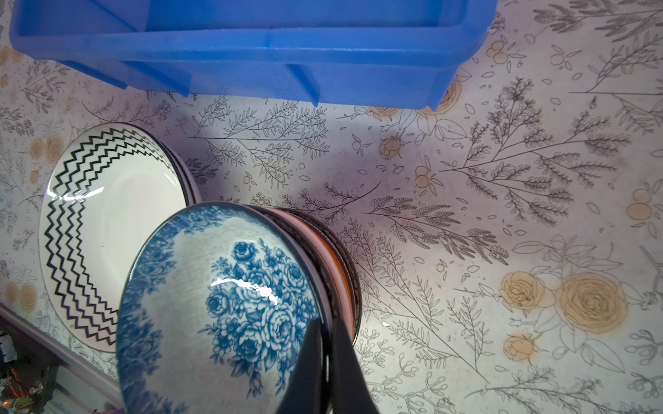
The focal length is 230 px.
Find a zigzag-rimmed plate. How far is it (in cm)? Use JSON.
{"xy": [114, 191], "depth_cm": 26.7}
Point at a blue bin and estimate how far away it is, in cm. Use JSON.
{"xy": [353, 52], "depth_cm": 11.6}
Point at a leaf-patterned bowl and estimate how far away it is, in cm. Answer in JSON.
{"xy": [224, 296], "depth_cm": 14.8}
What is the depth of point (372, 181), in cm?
20.8
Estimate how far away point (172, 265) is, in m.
0.131
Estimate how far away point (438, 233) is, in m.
0.191
